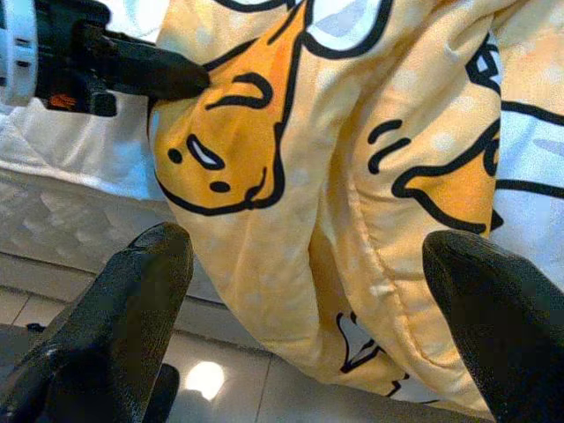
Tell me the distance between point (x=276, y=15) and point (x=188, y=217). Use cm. Measured point to point, point (x=276, y=15) and point (x=188, y=217) are 15.0 centimeters apart.
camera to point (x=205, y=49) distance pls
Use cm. The camera is separated from point (x=205, y=49) by 23.7 centimeters.
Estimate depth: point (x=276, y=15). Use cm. The estimated depth of point (x=276, y=15) from the camera is 23.8 centimeters.
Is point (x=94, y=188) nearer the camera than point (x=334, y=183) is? no
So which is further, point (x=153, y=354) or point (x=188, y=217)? When point (x=153, y=354) and point (x=188, y=217) are compared by camera distance, the farther is point (x=188, y=217).
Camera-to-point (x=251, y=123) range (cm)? The depth of point (x=251, y=123) is 19.9 centimeters.
